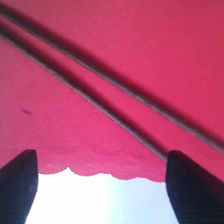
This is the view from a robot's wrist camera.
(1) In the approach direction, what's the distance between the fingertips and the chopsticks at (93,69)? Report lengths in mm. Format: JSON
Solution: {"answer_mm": 74}
